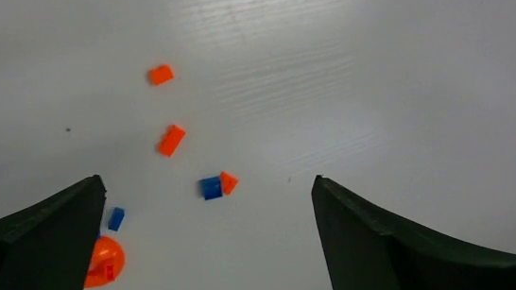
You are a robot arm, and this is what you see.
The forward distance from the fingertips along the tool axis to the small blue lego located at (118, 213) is 61 millimeters.
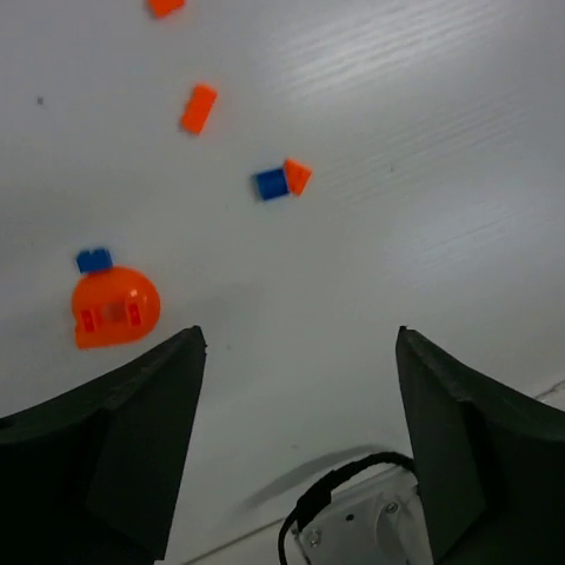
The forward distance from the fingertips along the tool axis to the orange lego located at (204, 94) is 145 millimeters.
